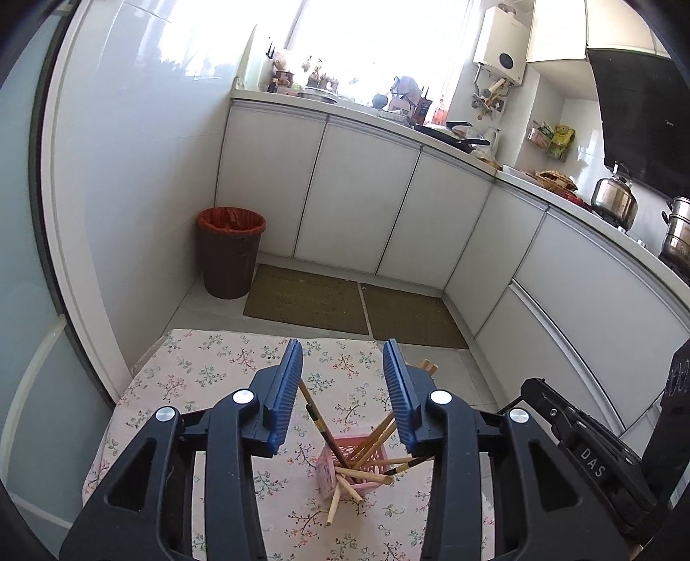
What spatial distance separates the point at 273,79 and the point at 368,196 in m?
0.89

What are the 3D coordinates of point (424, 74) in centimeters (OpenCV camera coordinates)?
(51.0, -133.5, 127.0)

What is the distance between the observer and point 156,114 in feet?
1.31

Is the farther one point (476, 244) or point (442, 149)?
point (476, 244)

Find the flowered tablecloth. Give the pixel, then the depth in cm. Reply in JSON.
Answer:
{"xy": [202, 375], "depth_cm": 40.5}

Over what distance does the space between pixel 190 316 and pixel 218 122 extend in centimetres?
72.5

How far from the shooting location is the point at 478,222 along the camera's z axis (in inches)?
45.52

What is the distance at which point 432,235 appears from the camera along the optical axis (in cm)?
119.2

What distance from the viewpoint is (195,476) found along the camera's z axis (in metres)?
0.25

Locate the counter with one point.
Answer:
(579, 212)

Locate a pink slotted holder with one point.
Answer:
[360,468]

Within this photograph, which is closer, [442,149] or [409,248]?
[442,149]

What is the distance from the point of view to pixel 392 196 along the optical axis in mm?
1078

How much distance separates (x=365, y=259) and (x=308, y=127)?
25.53 inches

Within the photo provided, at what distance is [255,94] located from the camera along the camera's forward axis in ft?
2.57

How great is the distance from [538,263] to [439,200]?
52.1 centimetres

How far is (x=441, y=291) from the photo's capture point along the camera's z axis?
54.77 inches

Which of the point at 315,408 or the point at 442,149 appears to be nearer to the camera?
the point at 315,408

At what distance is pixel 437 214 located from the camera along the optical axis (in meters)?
1.13

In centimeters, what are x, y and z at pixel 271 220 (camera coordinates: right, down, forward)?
(-32.0, -26.6, 110.1)

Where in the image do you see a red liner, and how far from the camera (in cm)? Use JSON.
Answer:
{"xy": [231, 219], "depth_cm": 99.3}
